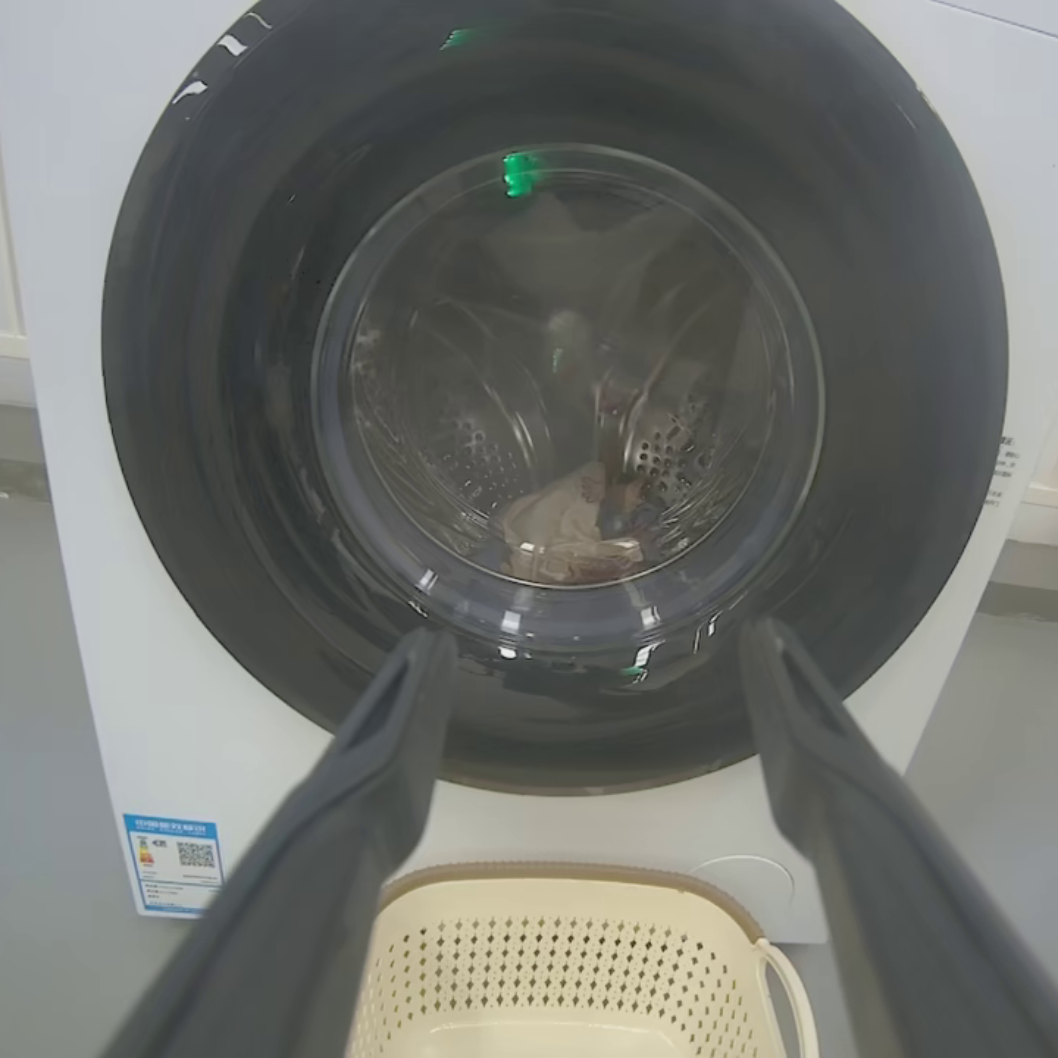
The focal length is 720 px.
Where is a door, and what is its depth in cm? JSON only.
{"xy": [900, 368], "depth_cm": 37.2}
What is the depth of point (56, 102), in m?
0.309
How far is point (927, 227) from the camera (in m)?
0.334
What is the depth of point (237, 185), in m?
0.316
